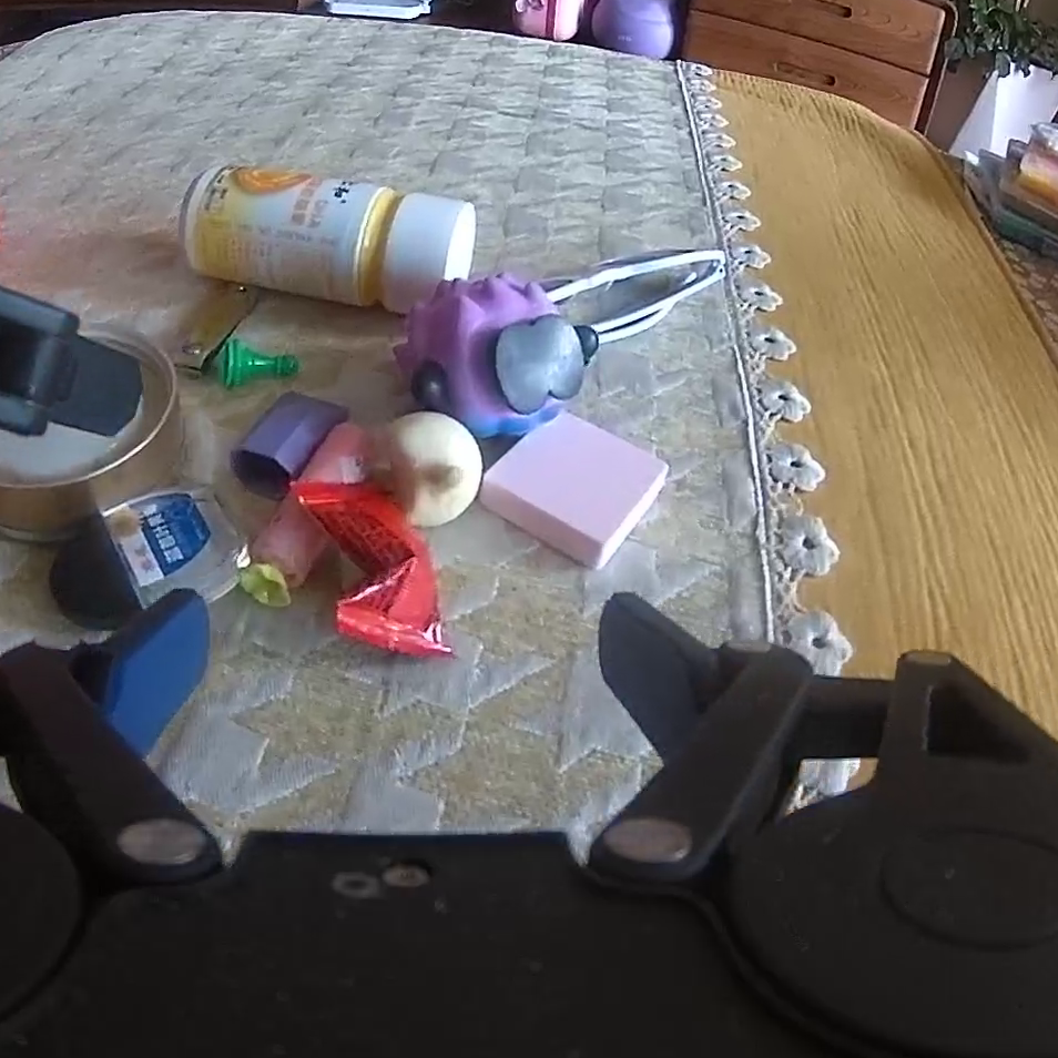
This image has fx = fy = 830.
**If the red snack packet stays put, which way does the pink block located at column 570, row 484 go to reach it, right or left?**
Left.

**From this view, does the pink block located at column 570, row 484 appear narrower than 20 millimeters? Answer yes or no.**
No.

